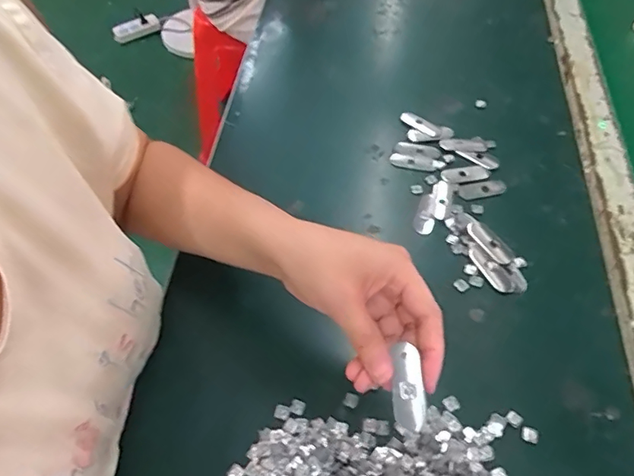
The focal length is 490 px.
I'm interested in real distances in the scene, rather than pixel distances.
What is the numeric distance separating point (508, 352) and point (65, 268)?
337 mm

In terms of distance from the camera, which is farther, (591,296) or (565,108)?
(565,108)

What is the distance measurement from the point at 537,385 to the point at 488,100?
0.34 metres

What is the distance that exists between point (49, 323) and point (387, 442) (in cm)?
24.6

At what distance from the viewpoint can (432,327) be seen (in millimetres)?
288

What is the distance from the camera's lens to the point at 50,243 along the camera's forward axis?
0.848ft

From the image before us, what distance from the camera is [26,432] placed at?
0.24 meters

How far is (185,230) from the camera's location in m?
0.39

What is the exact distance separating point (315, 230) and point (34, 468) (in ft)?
0.64

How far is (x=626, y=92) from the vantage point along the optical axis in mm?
623

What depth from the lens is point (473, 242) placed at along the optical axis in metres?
0.46

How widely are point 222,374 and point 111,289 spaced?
17.3 centimetres

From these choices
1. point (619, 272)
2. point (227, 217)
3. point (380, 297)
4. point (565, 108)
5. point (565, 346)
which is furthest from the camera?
point (565, 108)

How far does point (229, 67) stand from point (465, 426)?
1.04 m

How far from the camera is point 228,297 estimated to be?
47.6 centimetres

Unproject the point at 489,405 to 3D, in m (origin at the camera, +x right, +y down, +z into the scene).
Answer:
(0.134, 0.131, 0.379)

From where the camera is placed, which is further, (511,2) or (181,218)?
(511,2)

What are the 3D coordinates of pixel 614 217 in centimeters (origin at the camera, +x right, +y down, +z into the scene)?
(29.2, -2.0, 47.6)

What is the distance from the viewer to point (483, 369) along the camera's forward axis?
1.295 ft

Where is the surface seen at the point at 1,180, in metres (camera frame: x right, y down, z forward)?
(-0.153, -0.028, 0.236)

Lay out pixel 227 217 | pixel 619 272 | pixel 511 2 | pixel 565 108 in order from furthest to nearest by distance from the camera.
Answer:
pixel 511 2
pixel 565 108
pixel 619 272
pixel 227 217

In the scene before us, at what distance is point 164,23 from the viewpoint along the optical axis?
5.525 ft

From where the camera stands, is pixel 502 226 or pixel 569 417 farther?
pixel 502 226
